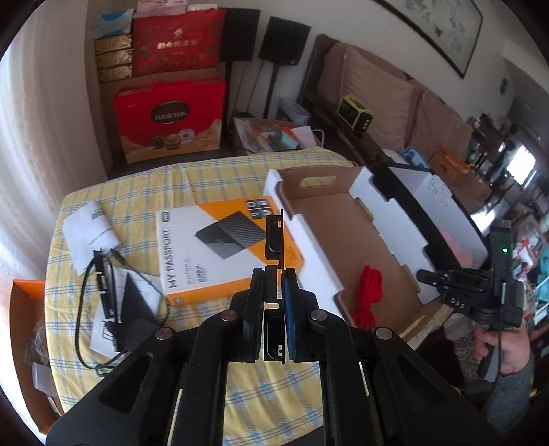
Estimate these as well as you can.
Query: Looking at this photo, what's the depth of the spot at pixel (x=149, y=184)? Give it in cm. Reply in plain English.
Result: From the lens, the spot at pixel (x=149, y=184) is about 28.7 cm away.
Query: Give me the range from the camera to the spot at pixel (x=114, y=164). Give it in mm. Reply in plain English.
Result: The camera is separated from the spot at pixel (x=114, y=164) by 545 mm.
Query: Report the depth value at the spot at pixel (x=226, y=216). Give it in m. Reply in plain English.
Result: In camera coordinates, the spot at pixel (x=226, y=216) has a depth of 0.232 m.
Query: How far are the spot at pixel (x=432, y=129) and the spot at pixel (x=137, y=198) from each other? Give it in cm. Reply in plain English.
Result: Between the spot at pixel (x=432, y=129) and the spot at pixel (x=137, y=198), the distance is 168.2 cm.
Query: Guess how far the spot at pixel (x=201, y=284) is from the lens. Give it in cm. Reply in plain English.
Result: The depth of the spot at pixel (x=201, y=284) is 17.7 cm.
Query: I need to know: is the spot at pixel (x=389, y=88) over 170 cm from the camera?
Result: no
